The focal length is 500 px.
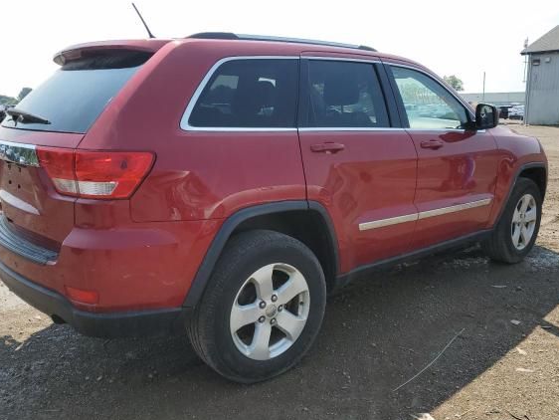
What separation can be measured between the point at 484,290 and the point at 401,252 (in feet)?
3.42

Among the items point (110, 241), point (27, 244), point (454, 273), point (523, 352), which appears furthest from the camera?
point (454, 273)

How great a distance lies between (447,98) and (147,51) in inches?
99.2

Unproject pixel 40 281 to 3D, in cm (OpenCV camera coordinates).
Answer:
(-118, 35, 245)

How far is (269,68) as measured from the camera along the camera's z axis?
2867mm

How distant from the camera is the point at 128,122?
7.46ft

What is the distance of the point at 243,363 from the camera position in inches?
107

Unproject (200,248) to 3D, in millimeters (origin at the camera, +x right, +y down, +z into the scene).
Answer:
(-384, 186, 2430)

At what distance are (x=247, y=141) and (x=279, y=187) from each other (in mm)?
304

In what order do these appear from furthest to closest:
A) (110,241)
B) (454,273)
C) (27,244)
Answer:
1. (454,273)
2. (27,244)
3. (110,241)

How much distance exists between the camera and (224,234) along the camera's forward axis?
249cm

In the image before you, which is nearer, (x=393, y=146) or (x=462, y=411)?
(x=462, y=411)

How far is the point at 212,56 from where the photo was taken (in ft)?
8.51

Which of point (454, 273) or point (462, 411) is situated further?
point (454, 273)

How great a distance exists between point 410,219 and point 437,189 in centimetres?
39

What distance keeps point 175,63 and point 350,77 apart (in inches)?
52.5

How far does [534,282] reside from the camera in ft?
14.2

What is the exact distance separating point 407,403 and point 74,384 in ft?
6.09

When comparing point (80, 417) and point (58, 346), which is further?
point (58, 346)

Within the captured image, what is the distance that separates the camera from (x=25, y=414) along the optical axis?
8.41ft

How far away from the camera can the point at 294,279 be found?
286 centimetres

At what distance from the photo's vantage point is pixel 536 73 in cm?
3105

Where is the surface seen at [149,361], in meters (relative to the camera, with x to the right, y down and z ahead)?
(-0.80, 0.93, 3.08)
